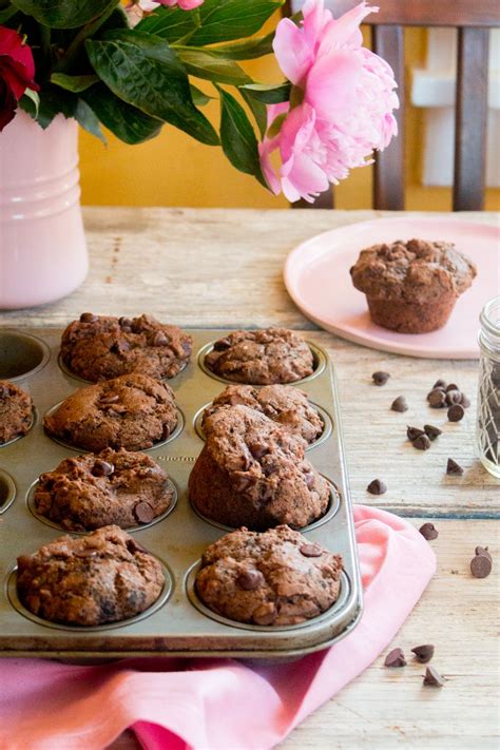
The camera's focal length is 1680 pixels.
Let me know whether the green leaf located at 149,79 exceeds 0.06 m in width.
No.

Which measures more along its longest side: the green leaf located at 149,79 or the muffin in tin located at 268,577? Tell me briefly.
my pick is the green leaf

